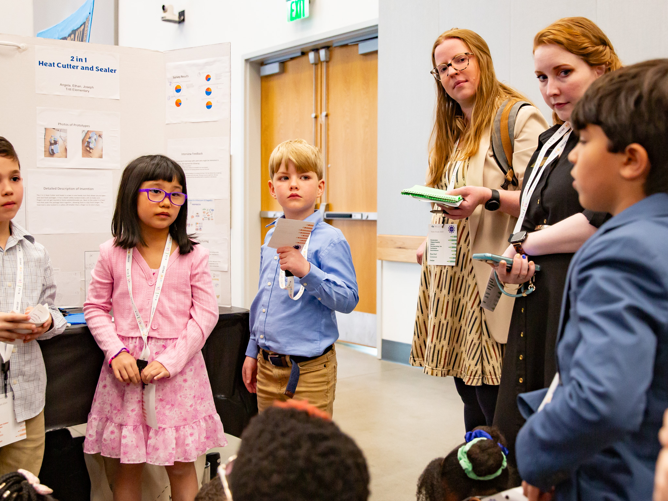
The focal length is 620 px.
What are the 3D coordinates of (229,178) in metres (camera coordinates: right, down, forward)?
(-0.48, -0.33, 2.86)

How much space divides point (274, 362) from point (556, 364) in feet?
3.57

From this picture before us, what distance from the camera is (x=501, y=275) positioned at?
1587 mm

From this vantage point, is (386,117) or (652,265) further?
(386,117)

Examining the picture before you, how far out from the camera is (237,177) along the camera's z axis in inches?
257

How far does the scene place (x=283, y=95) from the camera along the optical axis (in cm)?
612

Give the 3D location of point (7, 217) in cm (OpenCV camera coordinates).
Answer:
(-99, -10, 194)

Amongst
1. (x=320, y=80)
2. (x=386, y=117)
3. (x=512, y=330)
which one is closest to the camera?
(x=512, y=330)

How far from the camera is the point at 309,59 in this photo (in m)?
5.77

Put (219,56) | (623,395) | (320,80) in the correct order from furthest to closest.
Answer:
(320,80) > (219,56) > (623,395)

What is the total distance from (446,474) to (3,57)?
8.14 feet

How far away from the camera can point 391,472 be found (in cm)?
274

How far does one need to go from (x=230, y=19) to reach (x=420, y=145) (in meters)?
3.05

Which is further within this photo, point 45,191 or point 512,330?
point 45,191

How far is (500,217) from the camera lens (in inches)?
76.9

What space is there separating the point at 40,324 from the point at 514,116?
156 centimetres

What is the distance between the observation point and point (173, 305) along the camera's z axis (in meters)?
2.09

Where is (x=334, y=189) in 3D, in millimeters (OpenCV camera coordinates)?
(7, -563, 5686)

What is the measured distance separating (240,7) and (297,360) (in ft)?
16.8

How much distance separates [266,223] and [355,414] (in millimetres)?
3283

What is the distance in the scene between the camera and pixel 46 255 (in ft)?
6.94

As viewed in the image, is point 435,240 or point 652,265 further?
point 435,240

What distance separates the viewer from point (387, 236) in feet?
15.7
